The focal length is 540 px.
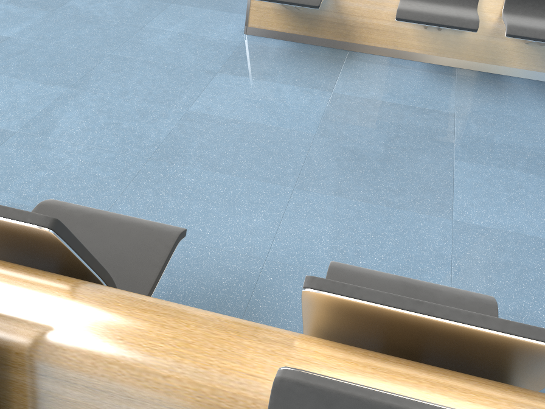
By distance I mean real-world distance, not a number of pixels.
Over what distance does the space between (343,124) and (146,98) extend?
1143mm

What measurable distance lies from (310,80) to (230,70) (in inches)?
20.2

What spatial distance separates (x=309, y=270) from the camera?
7.06ft

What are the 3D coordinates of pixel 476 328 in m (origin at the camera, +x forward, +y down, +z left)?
(0.87, 0.20, -0.33)

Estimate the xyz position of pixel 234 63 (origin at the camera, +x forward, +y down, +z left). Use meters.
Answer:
(3.52, -0.92, 0.25)

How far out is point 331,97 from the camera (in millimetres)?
3229

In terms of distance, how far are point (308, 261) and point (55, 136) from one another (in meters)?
1.51

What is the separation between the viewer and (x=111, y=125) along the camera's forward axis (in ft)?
9.51

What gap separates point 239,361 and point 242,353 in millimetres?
15

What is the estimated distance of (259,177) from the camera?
2601mm

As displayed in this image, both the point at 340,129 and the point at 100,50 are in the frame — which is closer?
the point at 340,129

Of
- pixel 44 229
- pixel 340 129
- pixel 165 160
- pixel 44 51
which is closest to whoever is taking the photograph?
pixel 44 229

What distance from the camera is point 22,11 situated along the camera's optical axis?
158 inches

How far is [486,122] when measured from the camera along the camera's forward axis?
308 centimetres

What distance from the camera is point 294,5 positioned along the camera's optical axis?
3379 mm

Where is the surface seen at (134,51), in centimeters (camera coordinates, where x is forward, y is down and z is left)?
(359, -102, 91)

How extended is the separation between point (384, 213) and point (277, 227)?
19.6 inches

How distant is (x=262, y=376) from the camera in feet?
2.96

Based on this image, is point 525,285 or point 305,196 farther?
point 305,196

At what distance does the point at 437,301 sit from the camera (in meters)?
1.52

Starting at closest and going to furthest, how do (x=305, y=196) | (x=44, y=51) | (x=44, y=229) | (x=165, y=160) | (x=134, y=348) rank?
(x=134, y=348), (x=44, y=229), (x=305, y=196), (x=165, y=160), (x=44, y=51)

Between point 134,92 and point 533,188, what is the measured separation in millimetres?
2236

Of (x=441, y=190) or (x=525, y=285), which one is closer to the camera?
(x=525, y=285)
